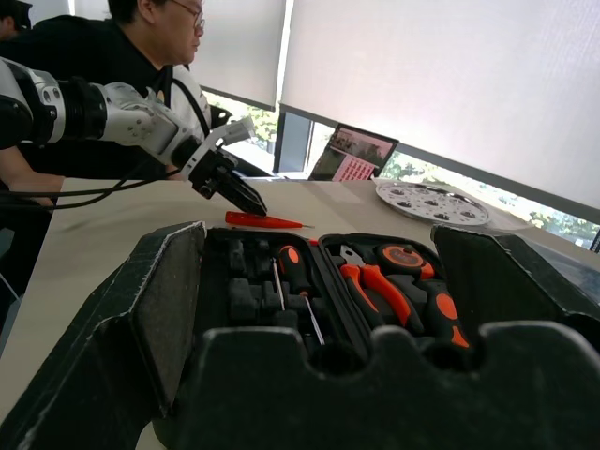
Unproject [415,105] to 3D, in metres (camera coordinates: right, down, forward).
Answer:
(0.348, -0.336, 1.096)

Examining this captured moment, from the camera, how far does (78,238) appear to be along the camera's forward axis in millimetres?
400

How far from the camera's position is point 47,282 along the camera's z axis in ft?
1.10

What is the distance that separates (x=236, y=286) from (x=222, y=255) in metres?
0.08

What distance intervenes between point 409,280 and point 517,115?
26.99 inches

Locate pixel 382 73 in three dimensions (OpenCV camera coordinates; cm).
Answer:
(26.9, -46.6, 118.6)

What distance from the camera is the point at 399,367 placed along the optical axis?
4.7cm

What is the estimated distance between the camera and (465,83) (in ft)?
3.14

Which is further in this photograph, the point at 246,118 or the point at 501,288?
the point at 246,118

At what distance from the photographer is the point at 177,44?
2.796 feet

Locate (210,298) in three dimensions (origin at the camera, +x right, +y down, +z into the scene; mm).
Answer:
(-77, 70, 328)

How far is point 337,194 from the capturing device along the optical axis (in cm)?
69.7

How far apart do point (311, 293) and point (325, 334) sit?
0.05 metres

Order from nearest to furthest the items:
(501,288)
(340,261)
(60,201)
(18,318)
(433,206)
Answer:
(501,288) → (18,318) → (340,261) → (60,201) → (433,206)

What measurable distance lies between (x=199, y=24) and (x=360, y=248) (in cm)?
70.5

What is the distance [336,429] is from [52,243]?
17.08 inches

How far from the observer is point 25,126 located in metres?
0.32

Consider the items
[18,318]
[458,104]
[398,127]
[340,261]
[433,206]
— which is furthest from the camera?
[398,127]

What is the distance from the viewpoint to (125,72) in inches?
32.79

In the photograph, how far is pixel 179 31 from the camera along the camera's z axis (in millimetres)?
839

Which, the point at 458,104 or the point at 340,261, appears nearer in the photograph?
the point at 340,261

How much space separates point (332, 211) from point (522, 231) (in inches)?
13.33

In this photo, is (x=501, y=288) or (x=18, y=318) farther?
(x=18, y=318)
